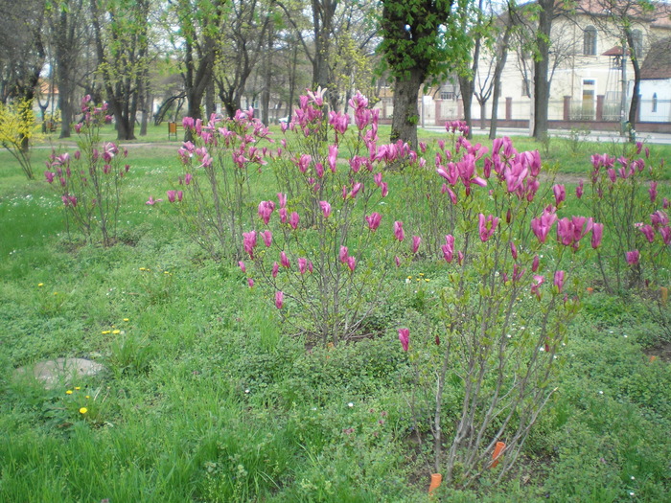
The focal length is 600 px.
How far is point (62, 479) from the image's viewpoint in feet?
7.95

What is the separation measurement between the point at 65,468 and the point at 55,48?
2896 cm

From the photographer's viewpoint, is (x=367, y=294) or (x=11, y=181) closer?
(x=367, y=294)

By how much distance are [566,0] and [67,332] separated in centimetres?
968

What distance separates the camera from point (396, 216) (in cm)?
608

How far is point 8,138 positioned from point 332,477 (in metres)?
11.7

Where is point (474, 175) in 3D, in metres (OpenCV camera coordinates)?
(0.52, -0.28, 2.22)

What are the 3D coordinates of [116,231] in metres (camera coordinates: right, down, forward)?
(-2.57, -0.24, 7.00)

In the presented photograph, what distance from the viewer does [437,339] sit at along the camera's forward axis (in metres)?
2.37

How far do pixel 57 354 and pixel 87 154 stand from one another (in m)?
3.21

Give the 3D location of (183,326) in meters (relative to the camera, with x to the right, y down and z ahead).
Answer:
(-1.05, 0.52, 4.11)

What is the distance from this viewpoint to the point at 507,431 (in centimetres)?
280

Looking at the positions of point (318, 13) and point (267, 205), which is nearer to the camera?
point (267, 205)

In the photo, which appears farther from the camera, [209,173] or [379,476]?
[209,173]

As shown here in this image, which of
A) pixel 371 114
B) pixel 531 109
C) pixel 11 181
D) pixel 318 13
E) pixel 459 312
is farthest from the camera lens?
pixel 531 109

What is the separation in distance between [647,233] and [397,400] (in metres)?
1.80

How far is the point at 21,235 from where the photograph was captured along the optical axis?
23.5ft

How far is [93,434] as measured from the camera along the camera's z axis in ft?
9.23

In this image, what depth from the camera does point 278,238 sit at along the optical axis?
6531 millimetres

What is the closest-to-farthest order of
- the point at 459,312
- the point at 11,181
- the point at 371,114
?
the point at 459,312 → the point at 371,114 → the point at 11,181

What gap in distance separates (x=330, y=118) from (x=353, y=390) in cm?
162

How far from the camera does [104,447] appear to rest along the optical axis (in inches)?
104

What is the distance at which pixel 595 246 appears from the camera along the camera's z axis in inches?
82.7
